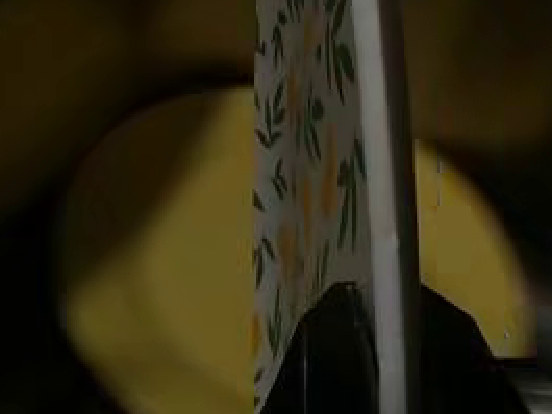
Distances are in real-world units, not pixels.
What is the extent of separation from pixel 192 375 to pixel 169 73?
5.50 inches

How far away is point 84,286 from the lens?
0.31 meters

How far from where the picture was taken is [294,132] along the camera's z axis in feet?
0.50

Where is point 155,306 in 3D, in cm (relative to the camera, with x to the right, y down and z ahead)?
(-4.5, 3.7, 31.8)

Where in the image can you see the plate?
(325, 123)

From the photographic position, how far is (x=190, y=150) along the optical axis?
14.49 inches

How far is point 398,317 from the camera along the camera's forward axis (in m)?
0.07

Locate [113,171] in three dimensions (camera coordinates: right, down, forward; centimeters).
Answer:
(-6.6, -1.5, 34.8)

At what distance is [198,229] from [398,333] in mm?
275

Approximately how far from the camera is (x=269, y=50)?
19.7 cm

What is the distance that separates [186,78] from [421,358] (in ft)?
1.06

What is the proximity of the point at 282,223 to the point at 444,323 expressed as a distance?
98 mm

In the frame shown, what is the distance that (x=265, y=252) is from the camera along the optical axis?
0.694ft

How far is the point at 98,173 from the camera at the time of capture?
346 mm

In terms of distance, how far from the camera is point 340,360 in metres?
0.08
